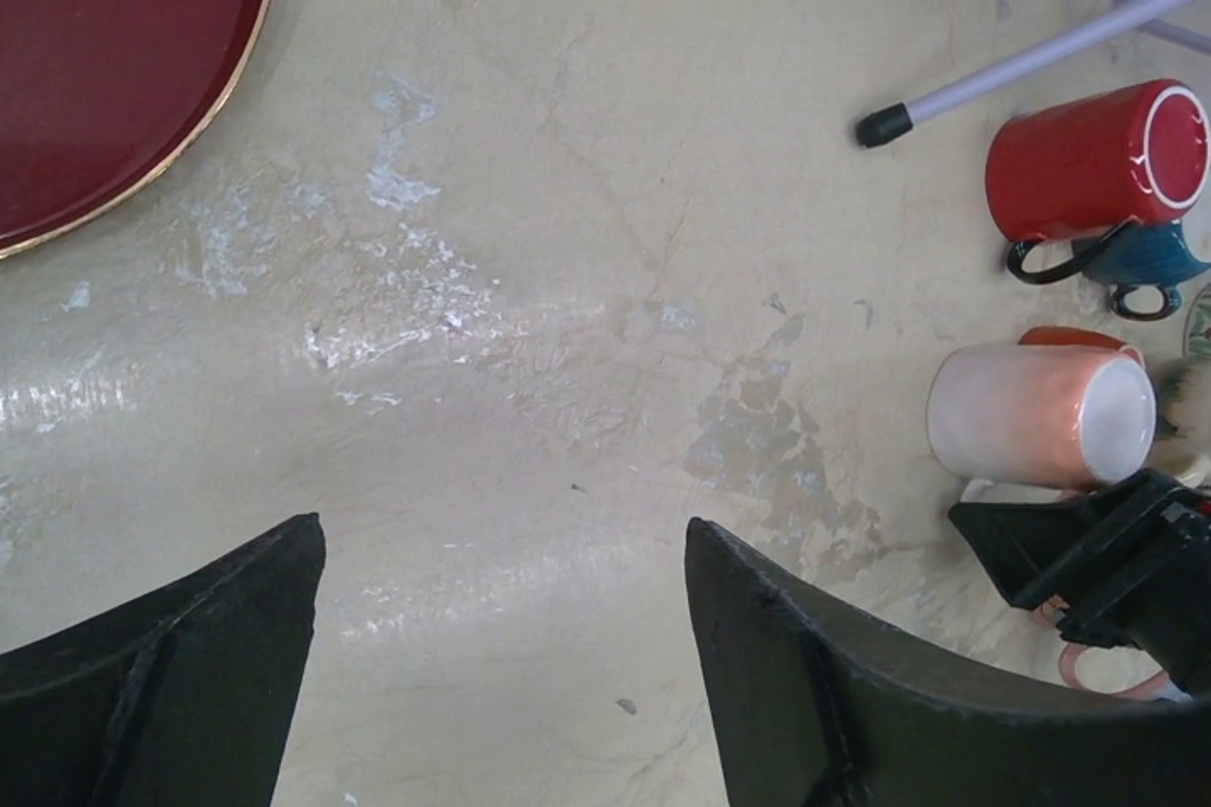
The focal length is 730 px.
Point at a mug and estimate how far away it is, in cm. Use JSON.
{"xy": [1099, 163], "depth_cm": 41.7}
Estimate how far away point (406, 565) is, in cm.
33.5
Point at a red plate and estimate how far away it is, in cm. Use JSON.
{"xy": [9, 110], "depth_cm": 26.0}
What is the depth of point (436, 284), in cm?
33.2
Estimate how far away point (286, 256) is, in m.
0.305
